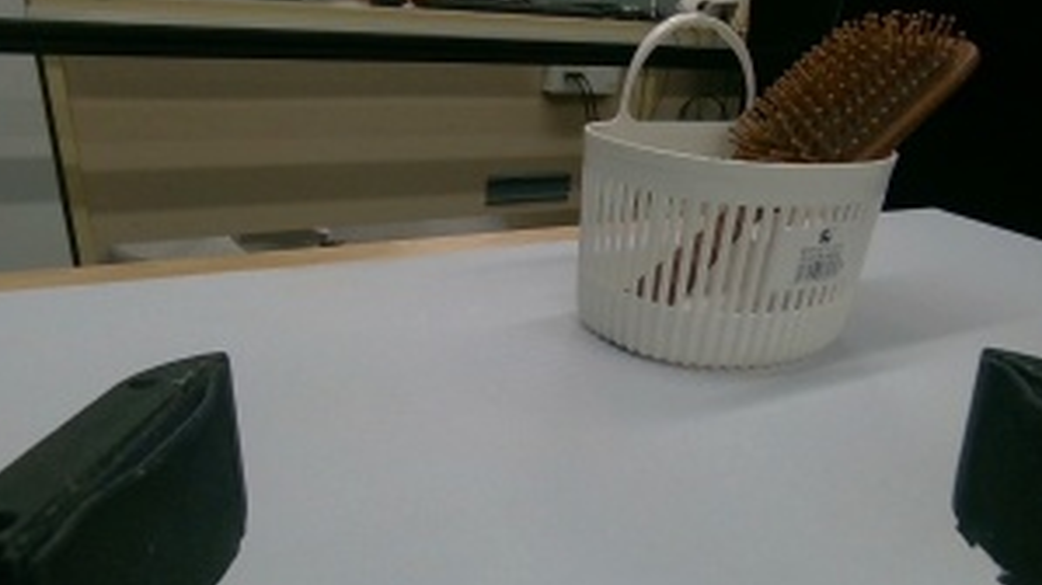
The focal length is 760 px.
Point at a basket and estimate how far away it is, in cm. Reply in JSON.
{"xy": [723, 242], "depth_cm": 33.4}
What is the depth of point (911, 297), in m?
0.484
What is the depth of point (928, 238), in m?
0.617
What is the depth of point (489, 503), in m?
0.260
